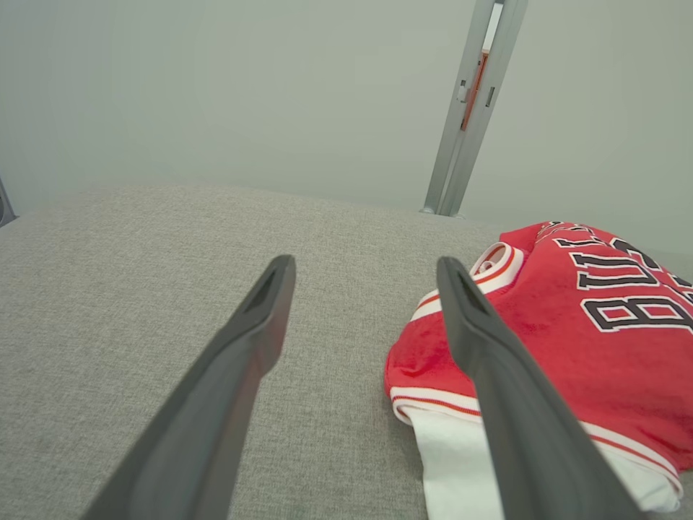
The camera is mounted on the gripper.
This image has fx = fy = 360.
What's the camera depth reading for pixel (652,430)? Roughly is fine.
7in
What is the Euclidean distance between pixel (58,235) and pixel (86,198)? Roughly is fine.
3in
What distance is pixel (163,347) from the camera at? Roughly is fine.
9in
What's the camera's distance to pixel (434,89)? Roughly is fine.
25in
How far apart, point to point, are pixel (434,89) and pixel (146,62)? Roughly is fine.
21in
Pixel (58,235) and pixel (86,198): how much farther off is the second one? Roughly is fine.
3in
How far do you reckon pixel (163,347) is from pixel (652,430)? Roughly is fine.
12in
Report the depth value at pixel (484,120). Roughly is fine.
26in
